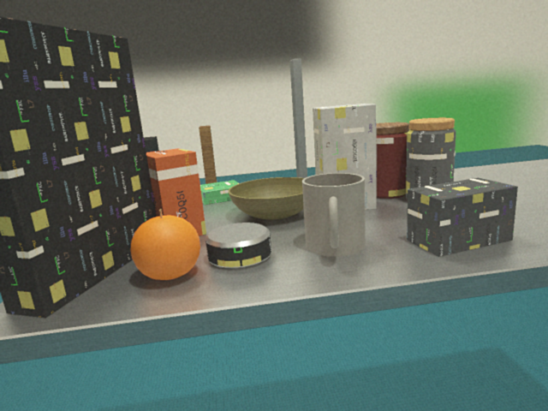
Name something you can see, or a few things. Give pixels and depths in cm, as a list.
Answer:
- bowl (269,190): 76.3 cm
- box (177,186): 58.4 cm
- can (238,246): 47.9 cm
- mug (346,211): 48.9 cm

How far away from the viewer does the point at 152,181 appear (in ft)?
1.941

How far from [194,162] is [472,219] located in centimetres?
38.6

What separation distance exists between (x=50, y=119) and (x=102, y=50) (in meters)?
0.126

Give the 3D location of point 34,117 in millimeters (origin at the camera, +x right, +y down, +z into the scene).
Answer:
(-239, -88, 395)

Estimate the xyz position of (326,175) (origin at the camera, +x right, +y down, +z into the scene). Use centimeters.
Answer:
(7.4, -4.2, 55.5)

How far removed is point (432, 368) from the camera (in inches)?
55.61

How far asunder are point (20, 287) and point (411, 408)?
4.016 ft

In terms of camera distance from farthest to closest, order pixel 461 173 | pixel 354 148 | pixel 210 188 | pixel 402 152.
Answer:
pixel 461 173 → pixel 210 188 → pixel 402 152 → pixel 354 148

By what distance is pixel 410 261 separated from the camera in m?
0.474

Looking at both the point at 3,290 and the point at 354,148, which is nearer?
the point at 3,290

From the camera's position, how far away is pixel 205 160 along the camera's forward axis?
2651 mm

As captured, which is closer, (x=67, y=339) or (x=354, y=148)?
(x=67, y=339)

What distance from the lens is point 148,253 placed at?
43.9 cm

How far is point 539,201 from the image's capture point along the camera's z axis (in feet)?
2.157

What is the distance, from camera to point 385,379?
137.7 centimetres

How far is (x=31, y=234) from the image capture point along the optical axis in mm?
392
